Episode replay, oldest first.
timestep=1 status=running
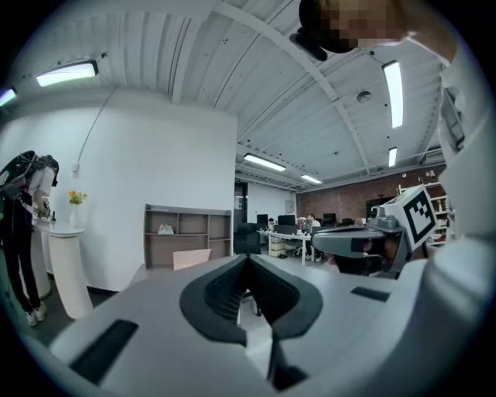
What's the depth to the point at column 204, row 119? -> 1.41 m
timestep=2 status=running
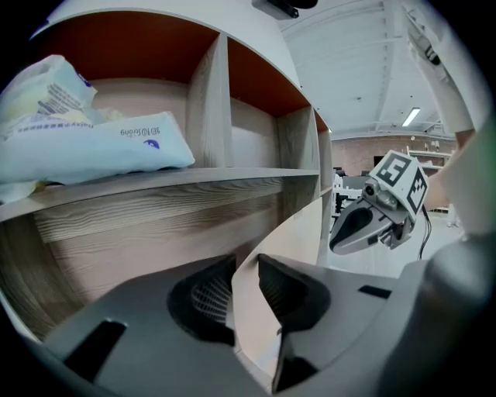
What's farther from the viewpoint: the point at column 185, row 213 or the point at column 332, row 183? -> the point at column 332, row 183
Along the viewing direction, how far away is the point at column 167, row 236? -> 0.18 m
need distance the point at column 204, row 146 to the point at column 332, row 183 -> 0.56 m
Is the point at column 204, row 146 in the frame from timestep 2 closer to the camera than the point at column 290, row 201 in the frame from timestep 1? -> yes
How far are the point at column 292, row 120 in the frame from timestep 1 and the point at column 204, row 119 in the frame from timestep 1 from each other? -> 1.45 m
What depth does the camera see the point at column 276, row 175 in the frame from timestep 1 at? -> 3.98 m
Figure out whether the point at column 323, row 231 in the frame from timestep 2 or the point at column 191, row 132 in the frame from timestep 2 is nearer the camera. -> the point at column 191, row 132 in the frame from timestep 2
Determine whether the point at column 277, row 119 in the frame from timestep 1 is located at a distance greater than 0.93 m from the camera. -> yes
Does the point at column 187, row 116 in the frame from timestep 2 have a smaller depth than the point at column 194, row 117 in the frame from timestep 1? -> yes
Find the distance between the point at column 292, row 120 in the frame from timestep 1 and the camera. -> 1.76 m
